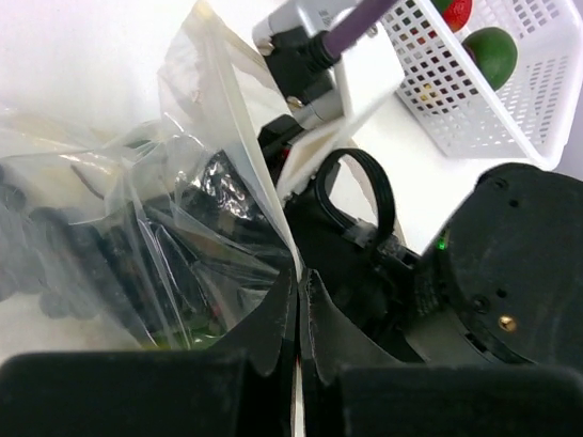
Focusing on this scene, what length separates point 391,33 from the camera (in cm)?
37.2

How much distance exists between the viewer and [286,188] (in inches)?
6.69

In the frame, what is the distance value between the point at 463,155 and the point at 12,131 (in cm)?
40.3

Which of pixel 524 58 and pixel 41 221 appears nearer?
pixel 41 221

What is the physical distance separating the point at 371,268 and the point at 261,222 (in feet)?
0.16

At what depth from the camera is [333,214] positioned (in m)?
0.18

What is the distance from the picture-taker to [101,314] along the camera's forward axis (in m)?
0.22

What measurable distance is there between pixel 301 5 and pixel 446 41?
0.816ft

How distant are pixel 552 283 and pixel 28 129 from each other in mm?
268

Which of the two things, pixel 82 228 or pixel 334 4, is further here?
pixel 82 228

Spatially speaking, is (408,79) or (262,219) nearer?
(262,219)

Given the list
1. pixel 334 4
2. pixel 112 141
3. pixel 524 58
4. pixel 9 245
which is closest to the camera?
pixel 334 4

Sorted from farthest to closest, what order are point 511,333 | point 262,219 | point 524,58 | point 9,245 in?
point 524,58 → point 9,245 → point 262,219 → point 511,333

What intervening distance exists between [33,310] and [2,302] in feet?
0.05

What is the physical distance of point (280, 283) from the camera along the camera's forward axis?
0.419ft

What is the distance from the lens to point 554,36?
507 mm

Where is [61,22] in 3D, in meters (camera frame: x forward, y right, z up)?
(0.271, -0.149, 0.126)

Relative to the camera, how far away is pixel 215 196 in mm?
167

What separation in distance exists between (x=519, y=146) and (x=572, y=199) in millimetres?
309

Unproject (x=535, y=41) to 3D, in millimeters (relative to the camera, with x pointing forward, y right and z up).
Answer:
(520, 307, 223)

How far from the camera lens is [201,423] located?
3.1cm

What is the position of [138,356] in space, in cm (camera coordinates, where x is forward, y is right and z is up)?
(3.5, -1.3, -1.2)

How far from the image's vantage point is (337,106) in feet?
0.46
